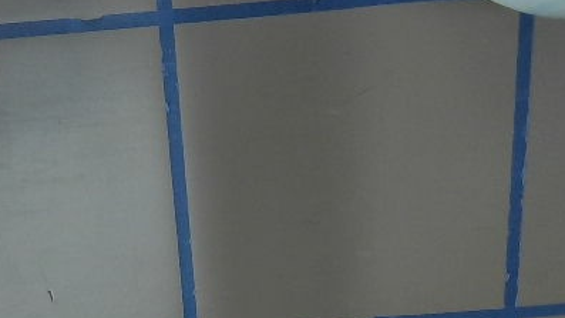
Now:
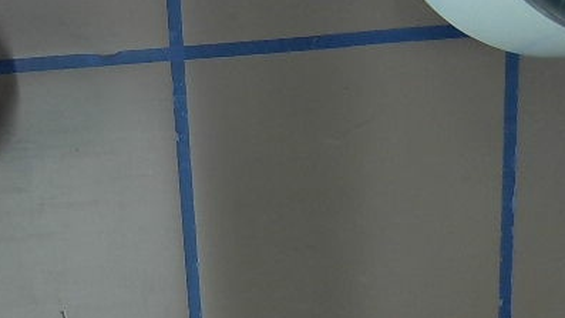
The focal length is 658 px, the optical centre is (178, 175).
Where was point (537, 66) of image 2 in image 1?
[554, 28]
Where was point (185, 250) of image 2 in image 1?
[177, 226]
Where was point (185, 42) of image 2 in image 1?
[174, 4]
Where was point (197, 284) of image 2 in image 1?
[190, 262]
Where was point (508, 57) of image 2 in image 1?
[523, 18]
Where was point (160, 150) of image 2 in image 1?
[148, 122]
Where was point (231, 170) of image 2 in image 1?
[224, 142]
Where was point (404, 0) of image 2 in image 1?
out of view
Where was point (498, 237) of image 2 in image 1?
[507, 209]
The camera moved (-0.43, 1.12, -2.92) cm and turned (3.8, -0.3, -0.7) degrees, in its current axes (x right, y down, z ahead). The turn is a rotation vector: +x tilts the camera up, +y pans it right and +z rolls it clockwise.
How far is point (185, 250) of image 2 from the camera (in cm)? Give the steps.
Match in image 1: (177, 226)
Lens distortion: small
Without the rotation = (177, 226) rotated by (-3.8, 0.3, 0.7) degrees = (180, 270)
Shift in y = 270 - 250 = 20 px
Pixels from centre = 270 - 175 = 95 px
Depth = (focal length * move down - pixels from centre * move ahead) / shift = (658 * 1.12 - 95 * (-2.92)) / 20 = (736.96 - (-277.4)) / 20 = 1014.36 / 20 = 50.7 cm
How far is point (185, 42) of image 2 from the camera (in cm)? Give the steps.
Match in image 1: (174, 4)
Lens distortion: small
Without the rotation = (174, 4) rotated by (-3.8, 0.3, 0.7) degrees = (179, 50)
Shift in y = 50 - 42 = 8 px, too small to triangulate
Depth by eye ≈ 47.1 cm
